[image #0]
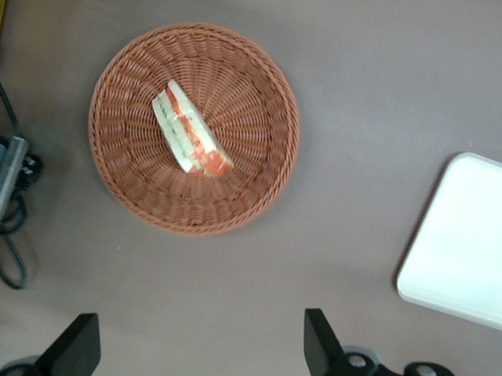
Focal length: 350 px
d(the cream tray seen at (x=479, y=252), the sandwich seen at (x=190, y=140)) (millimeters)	530
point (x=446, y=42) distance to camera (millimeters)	533
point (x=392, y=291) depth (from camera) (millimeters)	618
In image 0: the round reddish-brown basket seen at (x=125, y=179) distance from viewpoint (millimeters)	522
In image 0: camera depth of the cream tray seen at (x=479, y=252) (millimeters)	604
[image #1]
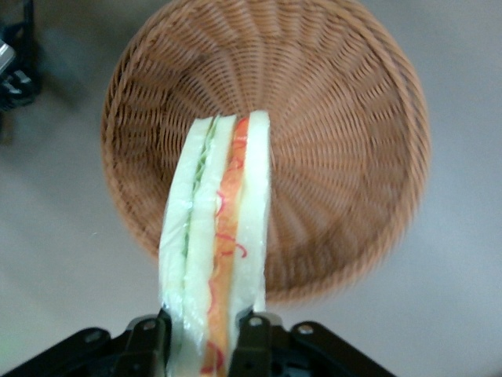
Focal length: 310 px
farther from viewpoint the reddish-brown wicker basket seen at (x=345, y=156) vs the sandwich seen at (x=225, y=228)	reddish-brown wicker basket
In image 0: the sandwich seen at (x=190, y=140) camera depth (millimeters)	435
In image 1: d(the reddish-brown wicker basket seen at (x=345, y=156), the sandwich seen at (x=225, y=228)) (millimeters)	199
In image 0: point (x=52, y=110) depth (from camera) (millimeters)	536
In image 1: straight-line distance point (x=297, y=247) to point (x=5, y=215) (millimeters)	375
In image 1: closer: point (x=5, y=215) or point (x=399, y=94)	point (x=399, y=94)
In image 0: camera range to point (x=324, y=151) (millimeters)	562
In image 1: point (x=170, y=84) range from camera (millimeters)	299
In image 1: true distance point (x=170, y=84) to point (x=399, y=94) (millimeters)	209
